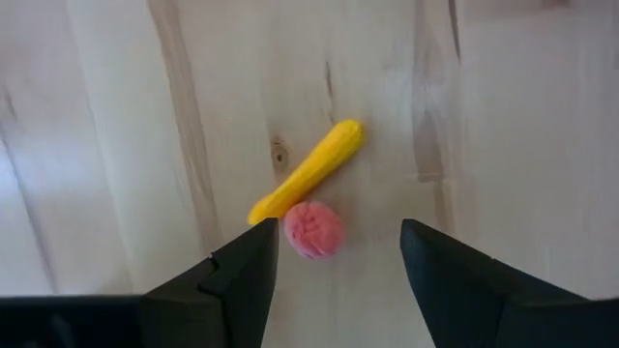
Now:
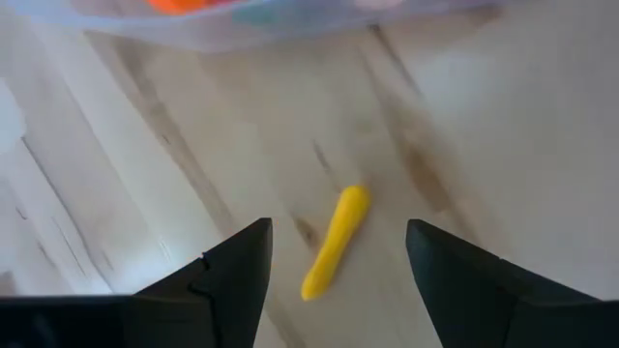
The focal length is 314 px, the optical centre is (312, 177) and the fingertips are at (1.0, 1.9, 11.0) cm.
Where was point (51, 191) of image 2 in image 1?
out of view
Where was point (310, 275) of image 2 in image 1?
[265, 201]
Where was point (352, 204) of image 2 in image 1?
[340, 143]
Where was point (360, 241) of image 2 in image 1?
[335, 179]
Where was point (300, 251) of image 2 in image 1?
[265, 175]
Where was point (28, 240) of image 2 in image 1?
out of view
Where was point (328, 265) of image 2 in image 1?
[288, 198]
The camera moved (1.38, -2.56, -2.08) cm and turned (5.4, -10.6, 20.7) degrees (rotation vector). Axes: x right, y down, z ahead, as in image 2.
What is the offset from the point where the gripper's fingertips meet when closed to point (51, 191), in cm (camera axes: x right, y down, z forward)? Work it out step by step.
Same point in image 1: out of view, so can't triangulate
Depth ≈ 21.5 cm
Right of the camera ≈ -18.1 cm
Down from the camera ≈ 1.0 cm
Offset = (right, down, depth) - fingertips = (-18.1, 1.0, 21.5) - (1.0, 1.9, 11.0) = (-19.1, -0.9, 10.5) cm
Between the fingers? no
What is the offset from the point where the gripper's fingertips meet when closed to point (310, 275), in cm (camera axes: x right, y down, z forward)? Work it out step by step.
Same point in image 1: (265, 201)
Lens distortion: small
Without the rotation = (265, 201) rotated by (-5.4, 10.6, -20.7) degrees = (339, 235)
Disparity in y = 235 - 275 = -40 px
Pixels from centre = 235 - 177 = 58 px
Depth = (focal length * move down - pixels from centre * move ahead) / disparity = (314 * (-2.56) - 58 * (-2.08)) / (-40) = (-803.84 - (-120.64)) / (-40) = -683.2 / (-40) = 17.1 cm
Right of the camera = (x - centre x) * depth / focal length = (310 - 312) * 17.1 / 314 = -0.1 cm
Down from the camera = (y - centre y) * depth / focal length = (275 - 177) * 17.1 / 314 = 5.3 cm
Offset = (right, down, depth) - fingertips = (-0.1, 5.3, 17.1) - (1.0, 1.9, 11.0) = (-1.1, 3.4, 6.1) cm
Between the fingers? no
